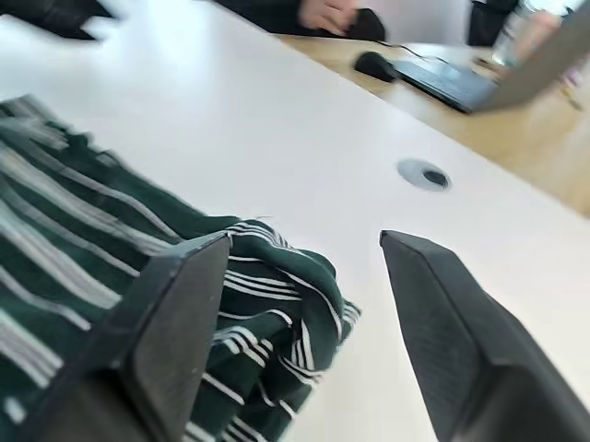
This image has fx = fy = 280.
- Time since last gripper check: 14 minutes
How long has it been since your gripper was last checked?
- 14 minutes
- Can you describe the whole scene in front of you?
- I'm looking across a white table with a crumpled dark green cloth with white stripes on it, near my two dark gripper fingers. Beyond it, a wooden surface holds a laptop and a black mouse, all a bit blurry. Part of a person's hand and dark sleeve shows at the top.
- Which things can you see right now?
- I can see a striped cloth, a white table with a round grommet, a black mouse, a laptop, a wooden surface, part of a person and my gripper fingers.
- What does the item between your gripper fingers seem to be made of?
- It seems to be made of soft woven or knitted fabric.
- dist point (231, 405) to the mouse located at (373, 63) (cm)? Round it. Don't use digits.
- Sixty centimetres.
- Say whether the mouse located at (373, 63) is located less than 25 centimetres from the camera that shot this. True or false?
- False.
